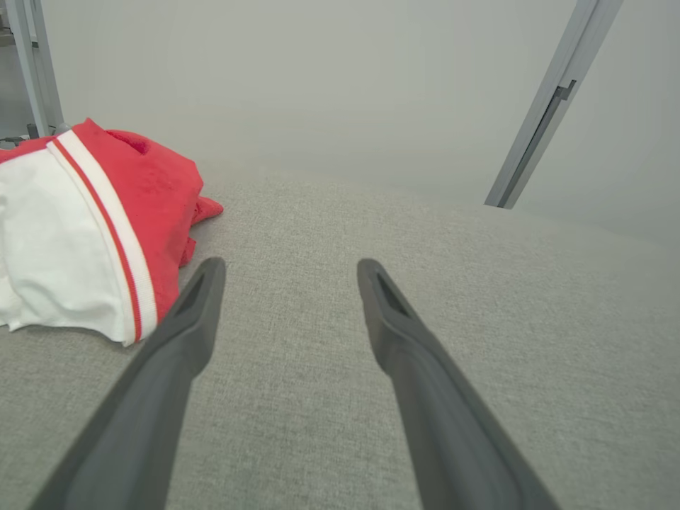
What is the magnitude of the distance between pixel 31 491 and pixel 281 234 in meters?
0.22

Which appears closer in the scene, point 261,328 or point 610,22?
point 261,328

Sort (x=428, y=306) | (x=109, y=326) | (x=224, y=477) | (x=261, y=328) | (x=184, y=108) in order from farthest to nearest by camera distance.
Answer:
(x=184, y=108) → (x=428, y=306) → (x=261, y=328) → (x=109, y=326) → (x=224, y=477)

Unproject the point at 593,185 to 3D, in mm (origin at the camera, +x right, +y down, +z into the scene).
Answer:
(503, -139, 730)

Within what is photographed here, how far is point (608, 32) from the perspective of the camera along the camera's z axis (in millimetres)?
583

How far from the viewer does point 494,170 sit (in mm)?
724

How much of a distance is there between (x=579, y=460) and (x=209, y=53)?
2.492 feet

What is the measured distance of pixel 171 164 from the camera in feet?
0.75

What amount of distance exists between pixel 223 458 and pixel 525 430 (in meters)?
0.16

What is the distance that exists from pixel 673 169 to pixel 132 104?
1096mm

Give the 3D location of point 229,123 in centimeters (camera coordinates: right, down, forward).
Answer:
(-23.3, -27.7, 70.4)

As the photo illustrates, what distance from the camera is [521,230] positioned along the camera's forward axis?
381 millimetres

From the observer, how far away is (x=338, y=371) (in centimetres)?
20.2

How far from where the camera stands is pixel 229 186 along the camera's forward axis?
35.9cm

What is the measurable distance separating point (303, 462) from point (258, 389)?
0.139 ft

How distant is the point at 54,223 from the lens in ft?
0.58

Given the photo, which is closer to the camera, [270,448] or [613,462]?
[270,448]

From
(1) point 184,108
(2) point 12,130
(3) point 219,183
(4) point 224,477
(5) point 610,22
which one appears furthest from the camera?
(2) point 12,130

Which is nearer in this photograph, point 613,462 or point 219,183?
point 613,462

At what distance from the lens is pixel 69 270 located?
0.17 m

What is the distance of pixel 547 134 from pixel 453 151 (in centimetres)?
16.9

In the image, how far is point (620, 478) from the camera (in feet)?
0.61

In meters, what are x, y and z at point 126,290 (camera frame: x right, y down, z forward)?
(-0.116, 0.019, 0.178)
